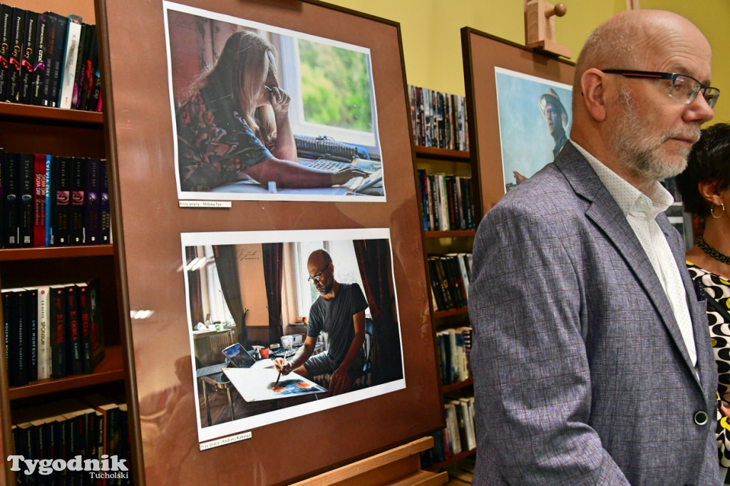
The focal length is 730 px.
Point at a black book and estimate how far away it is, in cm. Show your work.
Location: (31, 333)
Edges: (31, 288), (31, 382)
Span in the image = 382 − 288 = 94 px
Actual span ≈ 18.4 cm
Distance = focal length × actual span ÷ span in the image = 730 × 18.4 ÷ 94 = 142.9 cm
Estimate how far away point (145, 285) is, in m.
1.14
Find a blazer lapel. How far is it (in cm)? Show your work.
Location: (618, 236)
Edges: (566, 144), (695, 375)
Span in the image = √((695 − 566)² + (375 − 144)²) = 265 px
Actual span ≈ 41.1 cm
Distance = focal length × actual span ÷ span in the image = 730 × 41.1 ÷ 265 = 113.2 cm
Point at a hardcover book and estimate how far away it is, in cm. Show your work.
Location: (16, 54)
Edges: (13, 102), (19, 8)
Span in the image = √((19 − 13)² + (102 − 8)²) = 94 px
Actual span ≈ 18.8 cm
Distance = focal length × actual span ÷ span in the image = 730 × 18.8 ÷ 94 = 146.0 cm
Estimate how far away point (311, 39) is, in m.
1.40
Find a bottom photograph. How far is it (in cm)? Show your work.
Location: (288, 325)
Edges: (192, 355), (393, 290)
Span in the image = √((393 − 192)² + (355 − 290)²) = 211 px
Actual span ≈ 37.0 cm
Distance = focal length × actual span ÷ span in the image = 730 × 37.0 ÷ 211 = 128.0 cm
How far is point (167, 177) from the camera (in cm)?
118.5
